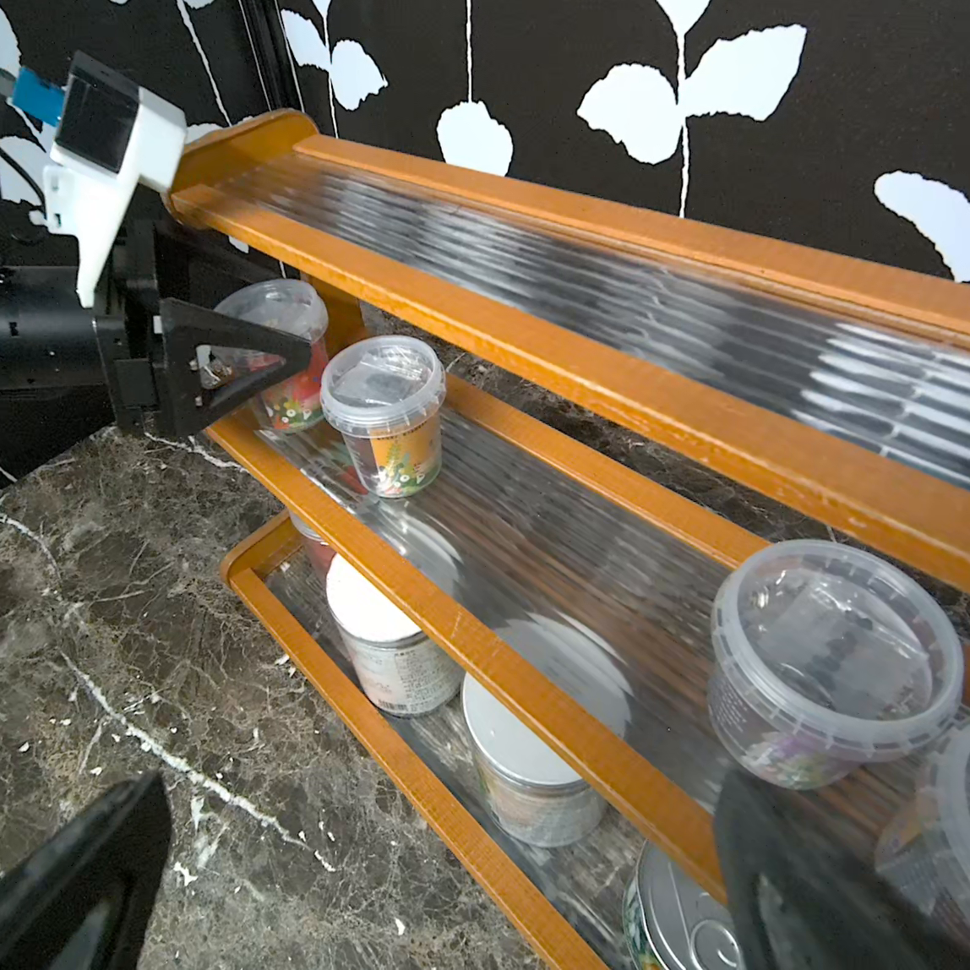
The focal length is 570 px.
Please say if the pull-tab tin at (678, 922) is on the left or right of the tool.
Right
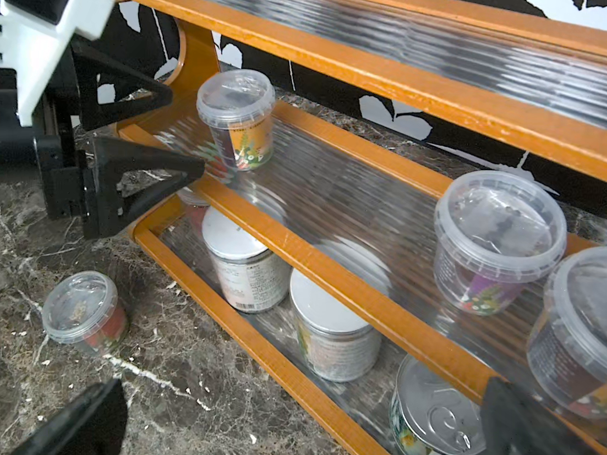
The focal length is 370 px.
Please say if the tin at (439, 422) is on the left or right of the tool.
Right
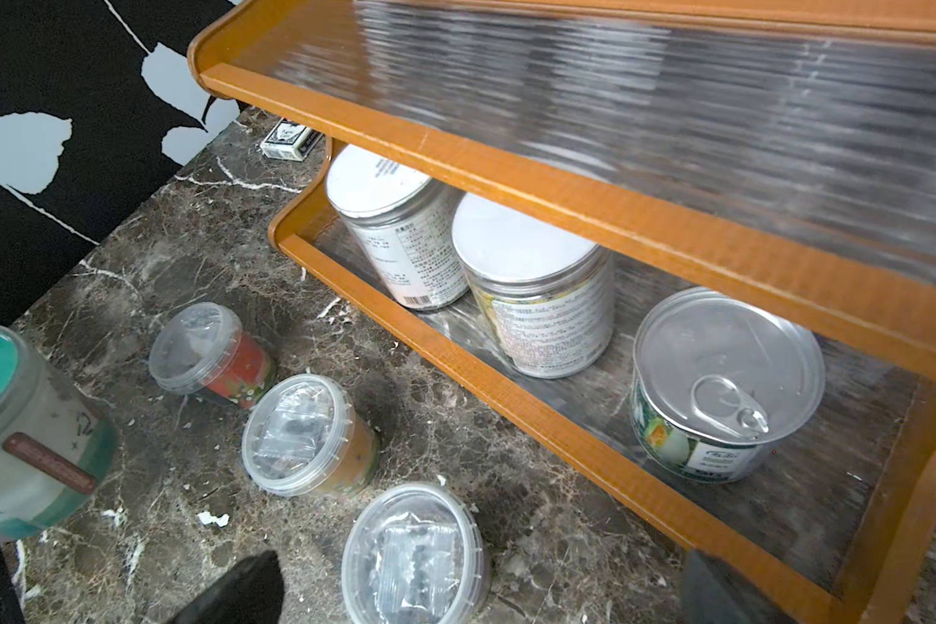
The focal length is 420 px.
Please say if the pull-tab tin at (722, 384) is on the left or right of the tool.
Right
